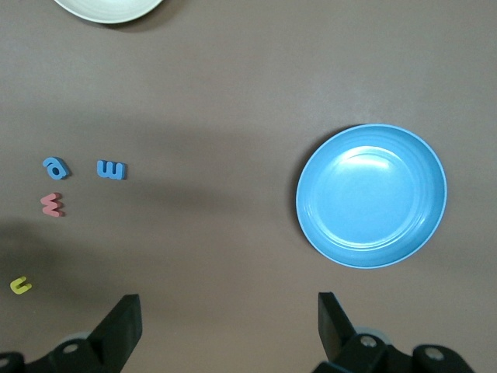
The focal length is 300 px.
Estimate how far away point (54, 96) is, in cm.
41.0
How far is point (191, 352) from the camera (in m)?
0.486
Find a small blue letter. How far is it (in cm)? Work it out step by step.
Position in the image: (57, 170)
Edge pixels: (50, 157), (62, 178)
Span in pixels = sqrt((62 - 50)^2 + (178 - 157)^2) = 24 px
Real span: about 3.3 cm
Depth = focal length * real span / span in pixels = 300 * 3.3 / 24 = 41.2 cm
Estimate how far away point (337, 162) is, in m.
0.405
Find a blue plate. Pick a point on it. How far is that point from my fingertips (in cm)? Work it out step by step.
Where the fingertips would meet: pixel (230, 297), depth: about 16.4 cm
Blue plate: pixel (371, 189), depth: about 41.2 cm
Ahead = object depth - fingertip depth = 41.2 - 16.4 = 24.8 cm
Right of the fingertips: about 17.8 cm
Down from the fingertips: about -5.7 cm
Total distance = sqrt(ahead^2 + right^2 + down^2) = sqrt(24.8^2 + 17.8^2 + (-5.7)^2) = 31.1 cm
